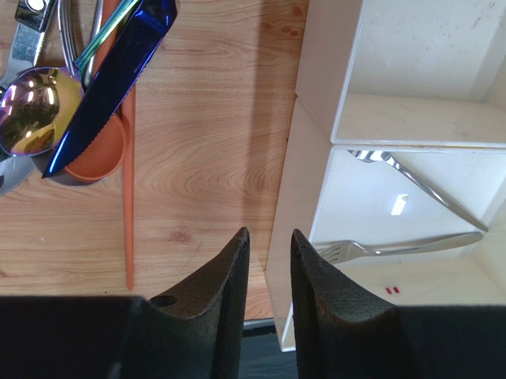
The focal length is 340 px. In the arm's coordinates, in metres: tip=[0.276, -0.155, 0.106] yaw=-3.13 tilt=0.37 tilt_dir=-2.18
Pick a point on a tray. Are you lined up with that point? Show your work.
Tray: pixel (285, 205)
Going straight down, the gripper lands at: (238, 142)
Offset right in the image ≈ 0.029 m
Offset up in the image ≈ -0.043 m
Image right, in the arm's axes = (cos(yaw), sin(yaw)) = (cos(-3.13), sin(-3.13)) = (-1.000, -0.012)
Image up, in the arm's axes = (-sin(yaw), cos(yaw)) = (0.012, -1.000)
Move = offset right × image right + offset up × image up = 0.029 × (-1.000, -0.012) + (-0.043) × (0.012, -1.000) = (-0.030, 0.043) m
Target = tip + move = (0.276, -0.155) + (-0.030, 0.043) = (0.246, -0.112) m
Distance to move = √((-0.030)² + 0.043²) = 0.052 m
Lined up (within 0.02 m)? 0.052 ≥ 0.02, so no
